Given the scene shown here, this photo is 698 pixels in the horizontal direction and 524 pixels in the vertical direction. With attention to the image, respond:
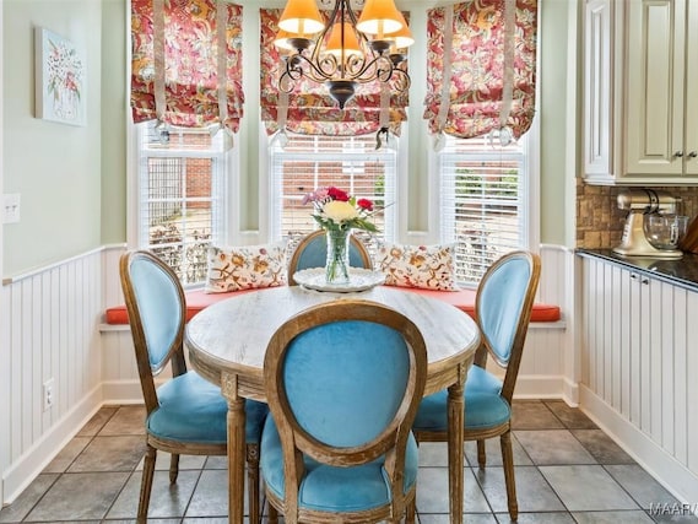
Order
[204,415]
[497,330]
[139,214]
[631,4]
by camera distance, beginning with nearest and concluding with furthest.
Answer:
[204,415], [497,330], [631,4], [139,214]

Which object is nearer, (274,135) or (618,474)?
(618,474)

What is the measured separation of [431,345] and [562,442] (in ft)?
5.00

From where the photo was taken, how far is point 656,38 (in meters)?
3.05

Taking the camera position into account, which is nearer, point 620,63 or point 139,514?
point 139,514

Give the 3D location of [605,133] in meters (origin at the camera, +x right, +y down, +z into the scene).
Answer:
(1.32, -0.66, 3.18)

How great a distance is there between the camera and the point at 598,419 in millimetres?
3308

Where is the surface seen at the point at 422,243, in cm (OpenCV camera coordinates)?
(49, -12, 410)

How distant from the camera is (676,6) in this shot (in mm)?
3046

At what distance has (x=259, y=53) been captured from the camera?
3.93 metres

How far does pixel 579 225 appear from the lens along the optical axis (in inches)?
138

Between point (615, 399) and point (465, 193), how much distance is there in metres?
1.57

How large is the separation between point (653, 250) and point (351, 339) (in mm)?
2376

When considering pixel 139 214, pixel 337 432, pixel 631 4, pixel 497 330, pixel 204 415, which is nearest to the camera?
pixel 337 432

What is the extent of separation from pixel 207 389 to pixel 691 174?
2.57 meters

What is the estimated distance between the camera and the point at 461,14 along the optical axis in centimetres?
384

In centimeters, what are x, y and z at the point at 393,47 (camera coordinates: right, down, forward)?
(17, -85, 242)

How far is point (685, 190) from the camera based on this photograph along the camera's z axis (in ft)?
11.7

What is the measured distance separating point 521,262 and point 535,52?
6.25ft

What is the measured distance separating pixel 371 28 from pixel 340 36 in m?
0.24

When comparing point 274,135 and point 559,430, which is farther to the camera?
point 274,135

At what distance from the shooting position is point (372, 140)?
4.07 meters

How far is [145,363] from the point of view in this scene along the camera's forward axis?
83.1 inches
